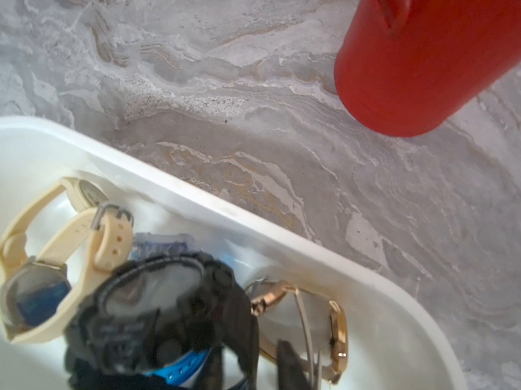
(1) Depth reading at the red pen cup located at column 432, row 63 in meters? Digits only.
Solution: 0.127
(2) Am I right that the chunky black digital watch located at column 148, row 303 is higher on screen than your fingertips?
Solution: yes
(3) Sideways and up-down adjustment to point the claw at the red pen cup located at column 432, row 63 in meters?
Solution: right: 0.090, up: 0.095
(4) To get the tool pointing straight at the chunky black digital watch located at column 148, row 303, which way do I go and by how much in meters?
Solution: left: 0.038, up: 0.020
